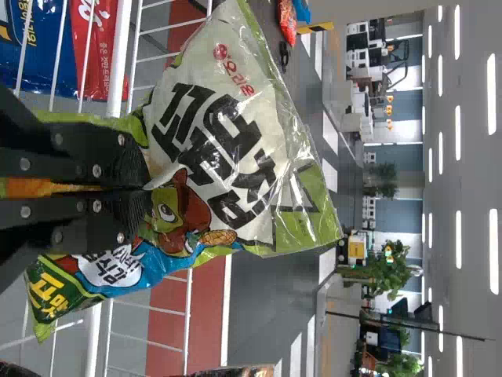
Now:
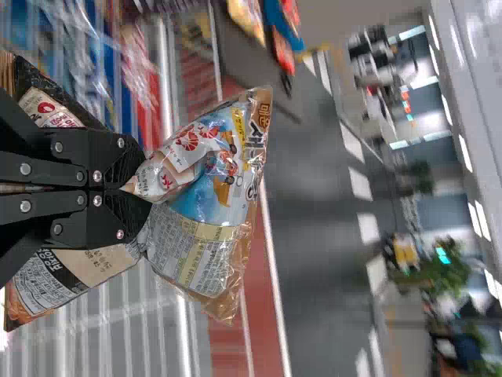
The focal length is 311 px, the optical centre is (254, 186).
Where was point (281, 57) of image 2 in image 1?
[284, 23]
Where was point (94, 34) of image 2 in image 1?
out of view
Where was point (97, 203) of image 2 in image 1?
moved
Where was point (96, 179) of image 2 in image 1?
moved
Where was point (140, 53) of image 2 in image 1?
out of view
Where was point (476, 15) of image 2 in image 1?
out of view
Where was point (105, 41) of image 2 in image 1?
out of view
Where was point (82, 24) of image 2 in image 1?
out of view
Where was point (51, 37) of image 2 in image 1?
out of view
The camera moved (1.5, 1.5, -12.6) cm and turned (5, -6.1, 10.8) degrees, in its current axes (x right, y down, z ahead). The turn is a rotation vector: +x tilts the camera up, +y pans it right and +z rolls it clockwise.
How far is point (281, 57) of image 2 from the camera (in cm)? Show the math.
In image 1: (284, 23)
Lens distortion: small
Corrected for the turn = (284, 23) rotated by (-5, 6.1, -10.8) degrees = (288, 49)
Parallax in y = 49 - 57 = -8 px, too small to triangulate
Estimated depth ≈ 139.7 cm
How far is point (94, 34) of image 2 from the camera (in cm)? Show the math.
In image 1: out of view, so can't triangulate
Estimated depth ≈ 39.9 cm
